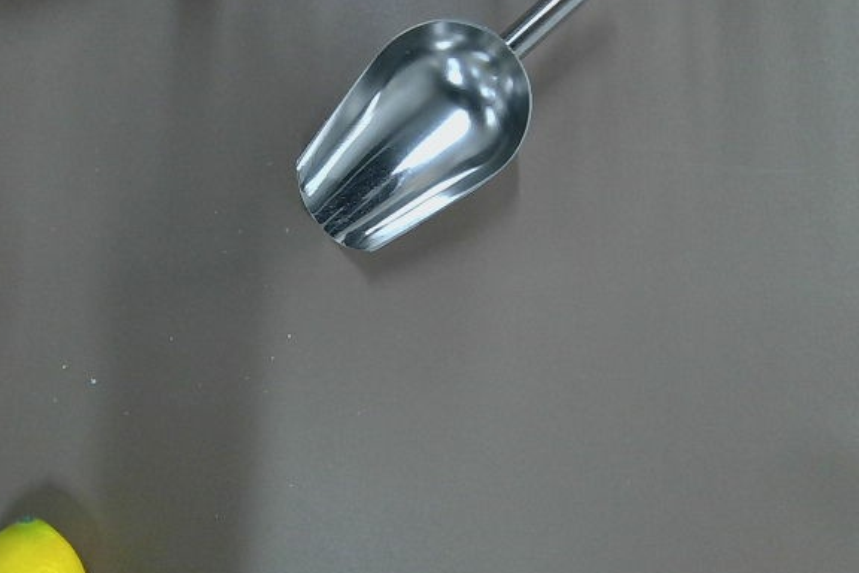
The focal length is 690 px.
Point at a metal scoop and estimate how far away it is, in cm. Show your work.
Position in the image: (418, 138)
Edge pixels: (431, 22), (524, 137)
Apparent size = √((524 − 431)² + (137 − 22)²) = 148 px
True size ≈ 8.4 cm
Depth = focal length × true size / apparent size = 690 × 8.4 / 148 = 39.2 cm
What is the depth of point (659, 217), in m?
0.422
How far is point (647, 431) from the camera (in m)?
0.408
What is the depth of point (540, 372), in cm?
41.0
